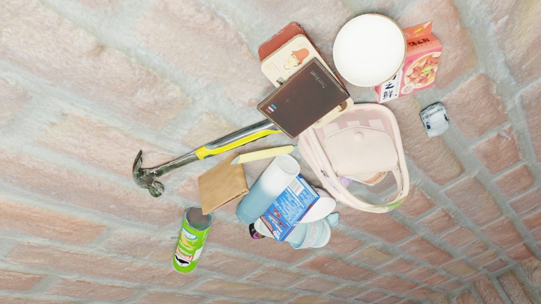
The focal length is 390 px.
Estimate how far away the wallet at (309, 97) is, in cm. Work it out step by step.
Edges: (275, 125), (333, 75)
Physical span across the view ~ 12.2 cm
Span in the image = sqrt((333 - 275)**2 + (125 - 75)**2) = 77 px
Depth = focal length * physical span / span in the image = 390 * 12.2 / 77 = 61.8 cm
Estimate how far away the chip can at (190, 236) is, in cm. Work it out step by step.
Edges: (201, 208), (177, 271)
Physical span across the view ~ 17.6 cm
Span in the image = sqrt((201 - 177)**2 + (271 - 208)**2) = 67 px
Depth = focal length * physical span / span in the image = 390 * 17.6 / 67 = 102.4 cm
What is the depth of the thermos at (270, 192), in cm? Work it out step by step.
Edges: (294, 158), (238, 219)
Physical span across the view ~ 19.5 cm
Span in the image = sqrt((294 - 238)**2 + (219 - 158)**2) = 83 px
Depth = focal length * physical span / span in the image = 390 * 19.5 / 83 = 91.6 cm
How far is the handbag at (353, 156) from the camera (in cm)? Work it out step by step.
Edges: (301, 155), (404, 155)
Physical span across the view ~ 19.9 cm
Span in the image = 404 - 301 = 103 px
Depth = focal length * physical span / span in the image = 390 * 19.9 / 103 = 75.3 cm
